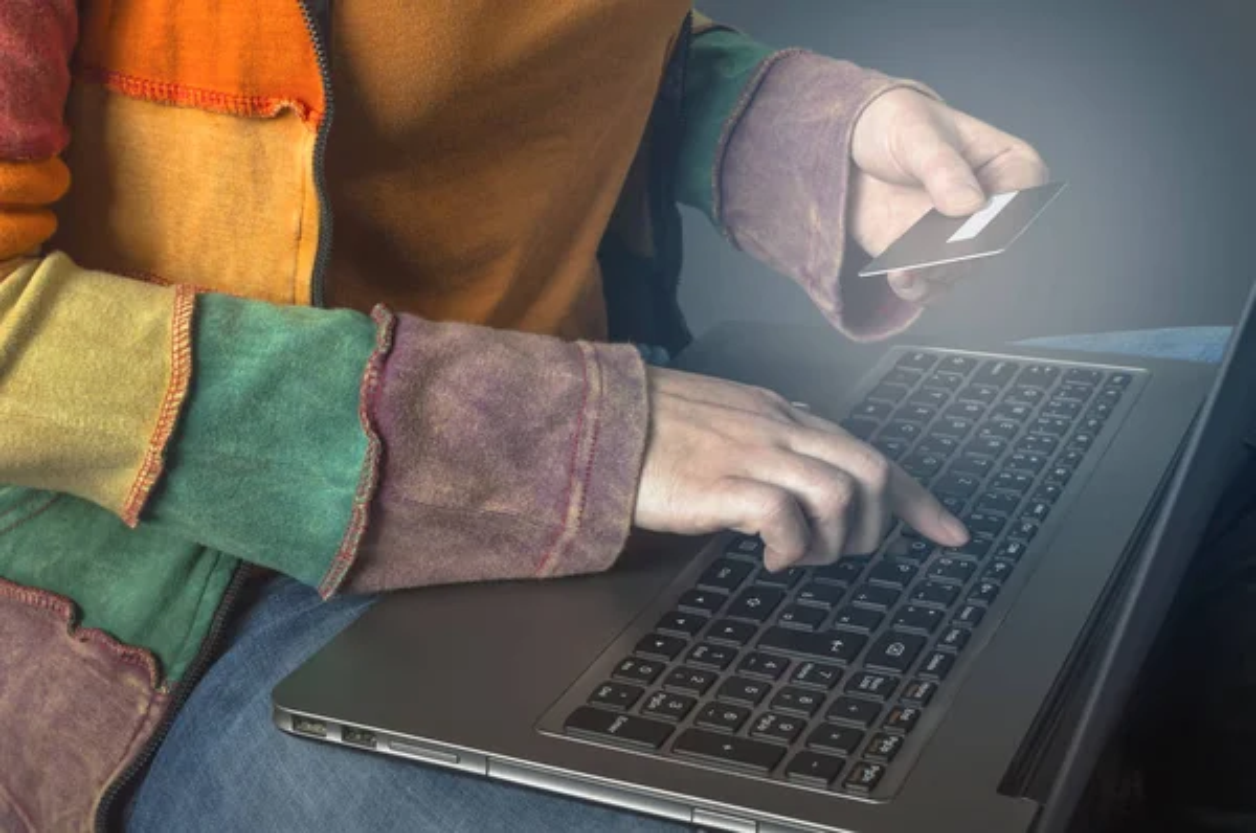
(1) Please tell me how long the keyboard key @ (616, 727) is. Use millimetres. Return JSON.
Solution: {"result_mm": 35}
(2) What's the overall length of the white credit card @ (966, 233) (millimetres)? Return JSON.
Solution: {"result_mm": 98}
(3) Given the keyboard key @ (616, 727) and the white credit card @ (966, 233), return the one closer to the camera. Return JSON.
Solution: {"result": "keyboard key"}
